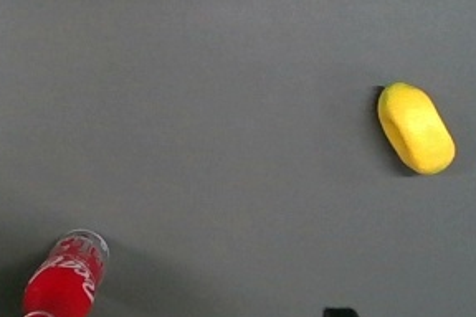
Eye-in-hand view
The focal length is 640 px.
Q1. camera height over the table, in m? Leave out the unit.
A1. 0.593

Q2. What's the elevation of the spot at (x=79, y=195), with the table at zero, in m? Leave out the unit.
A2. 0.000

